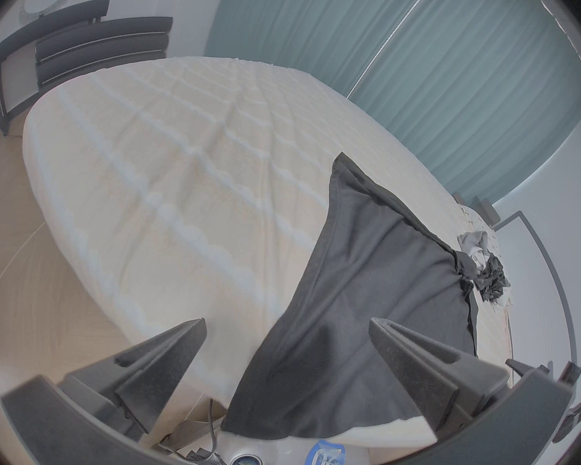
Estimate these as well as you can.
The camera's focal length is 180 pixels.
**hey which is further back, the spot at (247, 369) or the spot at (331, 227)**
the spot at (331, 227)

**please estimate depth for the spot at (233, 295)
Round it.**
5 inches

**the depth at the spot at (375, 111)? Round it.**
48 inches

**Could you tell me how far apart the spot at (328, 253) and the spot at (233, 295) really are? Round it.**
4 inches

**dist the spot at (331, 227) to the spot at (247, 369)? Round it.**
7 inches

